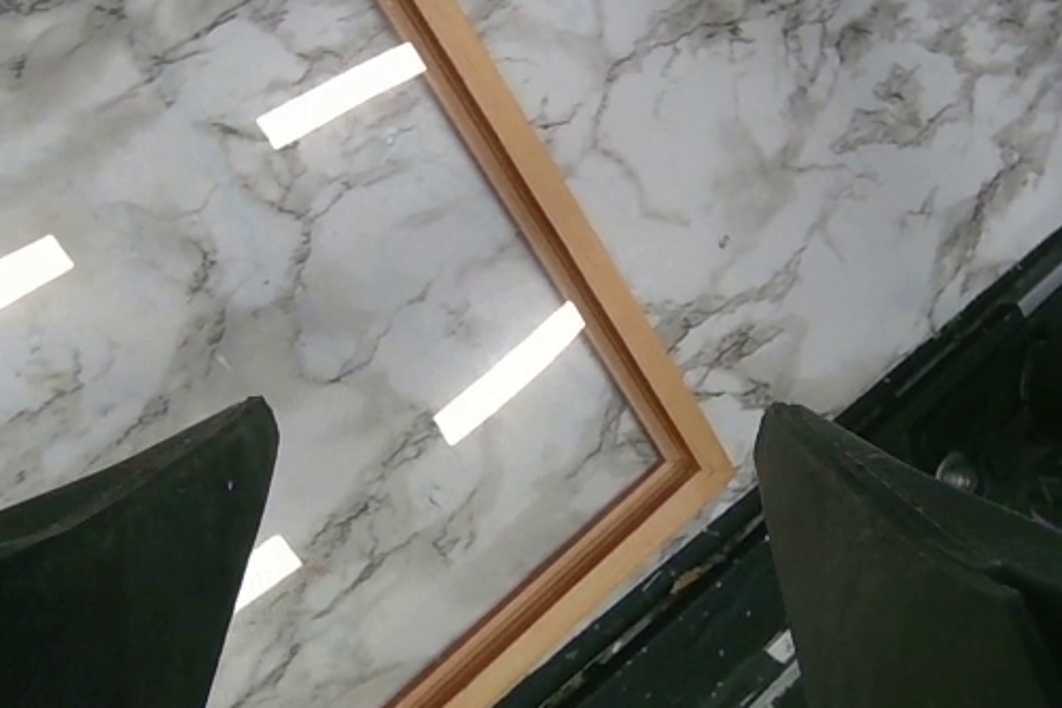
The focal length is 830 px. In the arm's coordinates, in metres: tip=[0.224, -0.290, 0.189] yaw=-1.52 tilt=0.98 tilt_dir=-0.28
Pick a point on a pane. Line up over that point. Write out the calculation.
Pane: pixel (94, 13)
Where the gripper would land: (337, 384)
Gap right in the picture: about -0.081 m
Gap up in the picture: about 0.123 m
Picture right, in the arm's axes = (cos(yaw), sin(yaw)) = (cos(-1.52), sin(-1.52)) = (0.051, -0.999)
Picture up, in the arm's axes = (-sin(yaw), cos(yaw)) = (0.999, 0.051)
Move = gap right * picture right + gap up * picture up = -0.081 * (0.051, -0.999) + 0.123 * (0.999, 0.051) = (0.119, 0.087) m
Target = tip + move = (0.224, -0.290) + (0.119, 0.087) = (0.343, -0.203) m
Distance to move = sqrt(0.119^2 + 0.087^2) = 0.147 m
Lined up already (within 0.02 m)? 0.147 >= 0.02, so no
